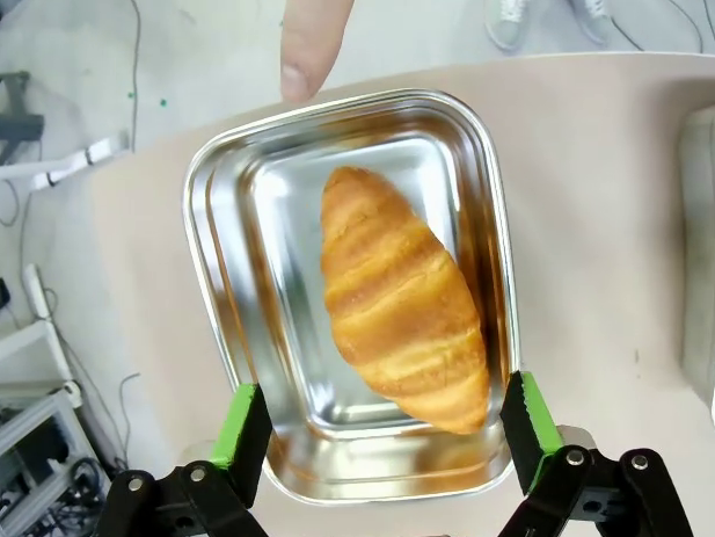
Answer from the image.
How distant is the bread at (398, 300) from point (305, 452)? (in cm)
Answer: 11.0 cm
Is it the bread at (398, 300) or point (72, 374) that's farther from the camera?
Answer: point (72, 374)
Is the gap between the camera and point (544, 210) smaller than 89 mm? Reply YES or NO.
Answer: NO
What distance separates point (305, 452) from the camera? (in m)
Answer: 0.219 m
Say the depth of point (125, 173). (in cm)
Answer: 22.5 cm
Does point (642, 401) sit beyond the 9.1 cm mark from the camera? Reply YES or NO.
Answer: YES
